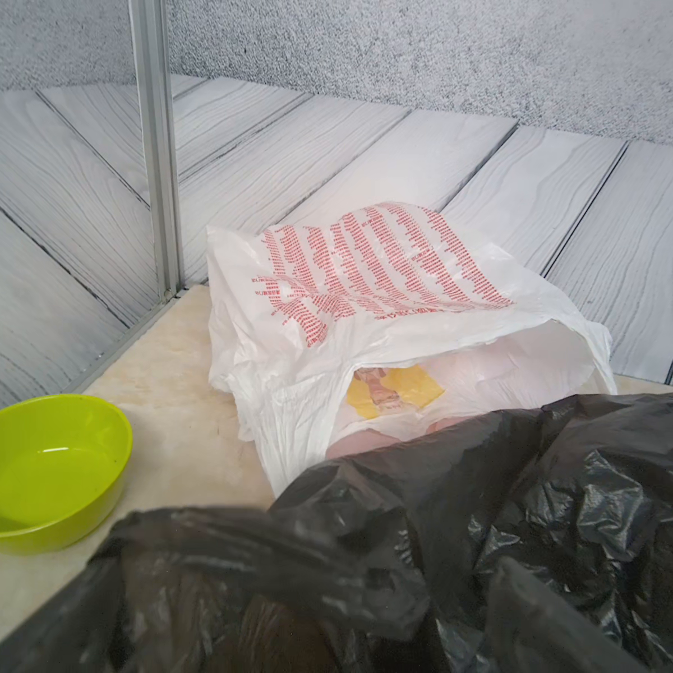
- Am I to the right of the black bag at (557, 525), meaning I should slide left?
= no
- remaining gripper advance to the black bag at (557, 525) (centimetres)? Leave out the unit.
= 8.3
